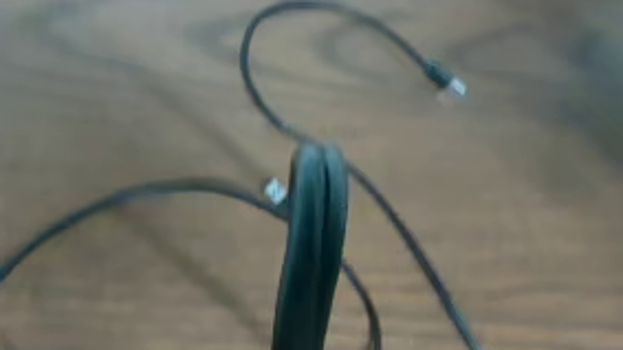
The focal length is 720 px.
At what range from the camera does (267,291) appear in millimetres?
427

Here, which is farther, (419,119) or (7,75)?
(419,119)

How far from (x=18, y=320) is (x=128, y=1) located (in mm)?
234

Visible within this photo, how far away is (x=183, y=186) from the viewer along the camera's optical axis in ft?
1.44

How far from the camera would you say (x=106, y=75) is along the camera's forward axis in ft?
1.51

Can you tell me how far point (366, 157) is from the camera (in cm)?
49.8

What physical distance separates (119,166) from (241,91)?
0.10m

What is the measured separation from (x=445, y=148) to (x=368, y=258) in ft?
0.38

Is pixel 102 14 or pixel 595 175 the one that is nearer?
pixel 102 14

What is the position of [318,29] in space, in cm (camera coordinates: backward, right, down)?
(-53.9, 0.4, -11.0)

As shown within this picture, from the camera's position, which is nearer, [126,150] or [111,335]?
[111,335]

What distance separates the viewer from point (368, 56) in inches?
21.36

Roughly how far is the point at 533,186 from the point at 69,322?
0.34 metres

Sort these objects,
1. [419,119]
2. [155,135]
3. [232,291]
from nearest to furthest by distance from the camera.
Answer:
[232,291]
[155,135]
[419,119]

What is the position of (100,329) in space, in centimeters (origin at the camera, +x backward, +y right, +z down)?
(-38.5, -11.5, 8.3)

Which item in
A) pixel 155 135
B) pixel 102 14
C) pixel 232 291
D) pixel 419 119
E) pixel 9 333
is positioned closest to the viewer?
pixel 9 333

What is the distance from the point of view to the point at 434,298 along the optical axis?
0.46 meters

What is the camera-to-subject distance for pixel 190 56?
0.49 metres

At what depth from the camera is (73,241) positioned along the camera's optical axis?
0.40m

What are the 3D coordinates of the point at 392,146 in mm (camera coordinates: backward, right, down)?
(-509, 57, -20)

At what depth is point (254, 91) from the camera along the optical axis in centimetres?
49.2

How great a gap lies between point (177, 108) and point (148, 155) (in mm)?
40
